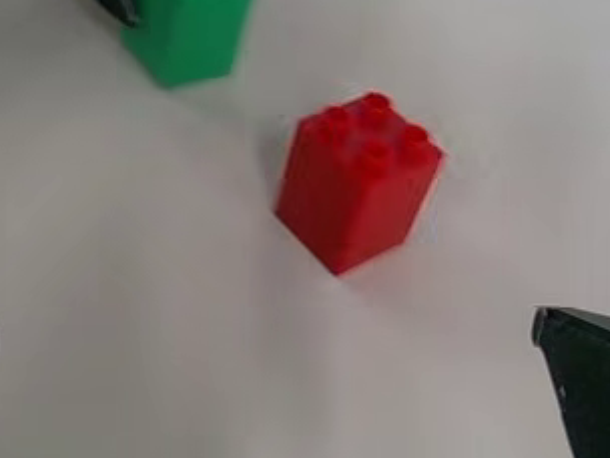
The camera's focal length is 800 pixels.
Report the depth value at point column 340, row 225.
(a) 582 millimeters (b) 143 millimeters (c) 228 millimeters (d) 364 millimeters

c

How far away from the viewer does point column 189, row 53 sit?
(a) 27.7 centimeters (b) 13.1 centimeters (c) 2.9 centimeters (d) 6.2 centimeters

a

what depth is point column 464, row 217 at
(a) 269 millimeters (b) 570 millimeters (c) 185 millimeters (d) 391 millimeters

a

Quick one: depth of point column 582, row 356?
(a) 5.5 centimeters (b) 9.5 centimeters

b

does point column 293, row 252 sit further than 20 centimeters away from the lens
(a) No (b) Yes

b

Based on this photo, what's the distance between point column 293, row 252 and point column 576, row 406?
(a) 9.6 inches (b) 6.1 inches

b

